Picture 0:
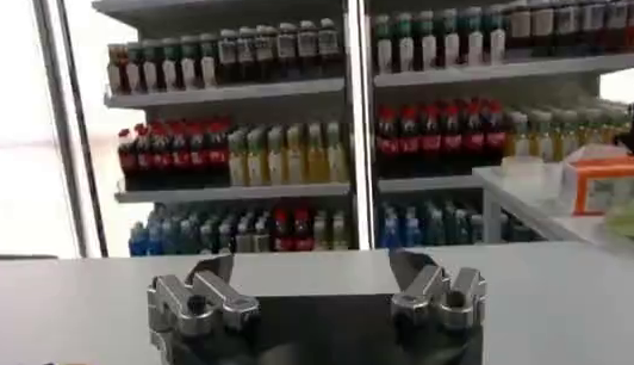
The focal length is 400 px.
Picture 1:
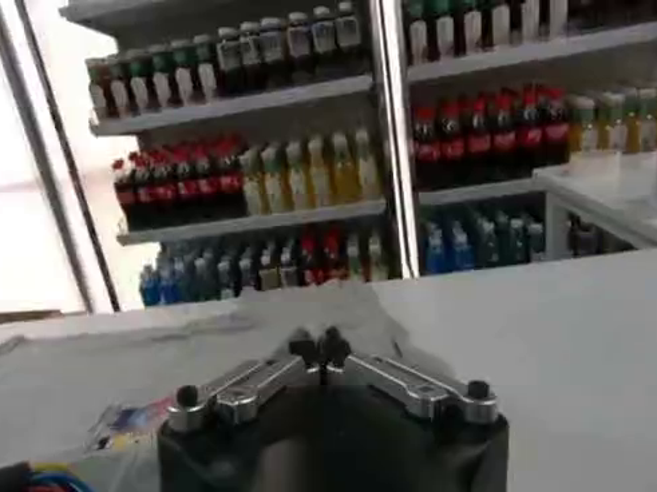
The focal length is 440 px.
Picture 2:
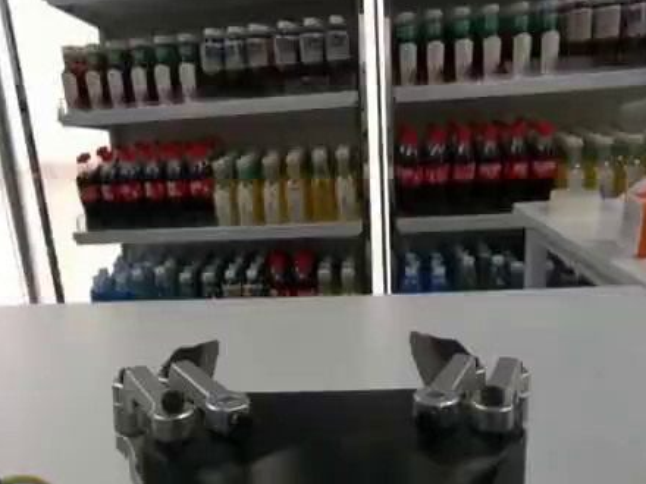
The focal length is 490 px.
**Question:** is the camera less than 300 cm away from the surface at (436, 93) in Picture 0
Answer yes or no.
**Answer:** yes

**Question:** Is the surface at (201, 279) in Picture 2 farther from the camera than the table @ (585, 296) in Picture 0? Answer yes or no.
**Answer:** yes

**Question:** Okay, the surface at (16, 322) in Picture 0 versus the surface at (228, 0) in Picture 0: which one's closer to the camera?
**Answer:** surface at (16, 322) in Picture 0

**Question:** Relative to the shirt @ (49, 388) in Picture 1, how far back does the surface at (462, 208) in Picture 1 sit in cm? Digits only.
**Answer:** 105

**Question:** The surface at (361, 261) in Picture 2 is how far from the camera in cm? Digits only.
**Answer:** 149

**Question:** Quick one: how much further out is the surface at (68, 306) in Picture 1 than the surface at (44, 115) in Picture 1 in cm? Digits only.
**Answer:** 32

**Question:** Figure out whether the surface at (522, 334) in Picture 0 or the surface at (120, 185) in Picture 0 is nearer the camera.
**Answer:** surface at (522, 334) in Picture 0

